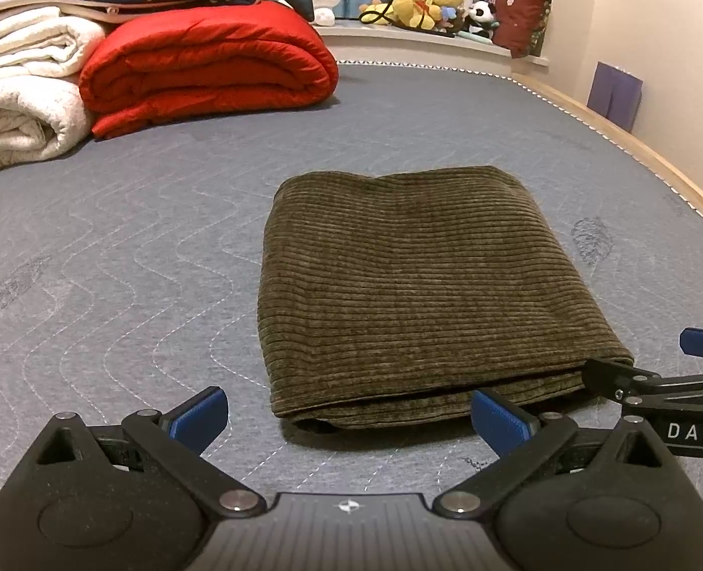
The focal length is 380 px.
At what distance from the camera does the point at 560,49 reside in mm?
1246

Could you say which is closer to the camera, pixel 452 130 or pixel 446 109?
pixel 452 130

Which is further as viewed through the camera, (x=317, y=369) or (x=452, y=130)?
(x=452, y=130)

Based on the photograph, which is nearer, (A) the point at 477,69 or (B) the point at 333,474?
(B) the point at 333,474

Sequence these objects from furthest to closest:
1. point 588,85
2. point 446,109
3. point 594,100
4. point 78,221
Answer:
1. point 588,85
2. point 594,100
3. point 446,109
4. point 78,221

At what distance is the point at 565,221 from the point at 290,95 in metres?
0.63

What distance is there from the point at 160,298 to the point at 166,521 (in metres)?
0.35

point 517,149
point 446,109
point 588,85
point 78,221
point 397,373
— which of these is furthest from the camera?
point 588,85

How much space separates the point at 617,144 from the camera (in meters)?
0.89

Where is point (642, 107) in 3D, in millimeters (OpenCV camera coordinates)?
(1174, -740, 1056)

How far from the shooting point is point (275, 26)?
25.40 inches

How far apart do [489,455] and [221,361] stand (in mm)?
232

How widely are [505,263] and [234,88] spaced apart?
70.8 cm

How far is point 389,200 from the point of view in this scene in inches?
15.08

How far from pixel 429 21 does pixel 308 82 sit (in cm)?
92.8

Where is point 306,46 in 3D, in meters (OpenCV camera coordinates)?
(-0.097, -0.519, 0.693)

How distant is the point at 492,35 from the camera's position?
51.74 inches

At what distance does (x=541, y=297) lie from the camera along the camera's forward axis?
1.005 feet

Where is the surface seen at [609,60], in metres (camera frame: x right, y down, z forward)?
(1.125, -1.006, 1.137)

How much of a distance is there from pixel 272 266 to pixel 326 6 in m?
1.33

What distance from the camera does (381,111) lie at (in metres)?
0.81

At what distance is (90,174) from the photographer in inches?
22.55

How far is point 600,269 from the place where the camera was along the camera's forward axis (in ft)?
1.42
